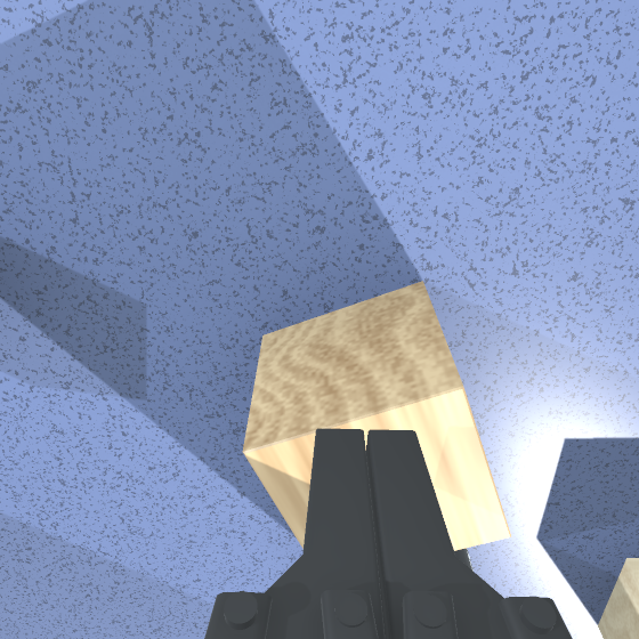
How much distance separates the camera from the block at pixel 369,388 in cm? 14
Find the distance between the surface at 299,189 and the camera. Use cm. 16
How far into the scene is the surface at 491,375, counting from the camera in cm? 20
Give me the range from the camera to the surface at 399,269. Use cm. 18
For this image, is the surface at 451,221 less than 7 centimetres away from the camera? Nope
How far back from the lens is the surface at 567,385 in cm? 20
